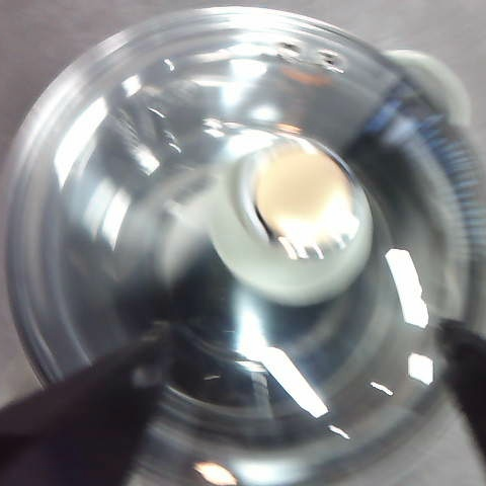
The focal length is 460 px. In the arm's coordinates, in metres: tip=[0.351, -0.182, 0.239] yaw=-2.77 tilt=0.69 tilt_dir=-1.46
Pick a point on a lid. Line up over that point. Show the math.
Lid: at (237, 181)
Spot straight below the gripper: (252, 365)
Gap right in the picture ≈ -0.020 m
Gap up in the picture ≈ 0.061 m
Picture right, in the arm's axes = (cos(yaw), sin(yaw)) = (cos(-2.77), sin(-2.77)) = (-0.932, -0.363)
Picture up, in the arm's axes = (-sin(yaw), cos(yaw)) = (0.363, -0.932)
Move = gap right × picture right + gap up × picture up = -0.020 × (-0.932, -0.363) + 0.061 × (0.363, -0.932) = (0.041, -0.050) m
New position = tip + move = (0.351, -0.182) + (0.041, -0.050) = (0.392, -0.232) m
Length of the move = √(0.041² + (-0.050)²) = 0.065 m
Already lined up (within 0.02 m)? 0.065 ≥ 0.02, so no
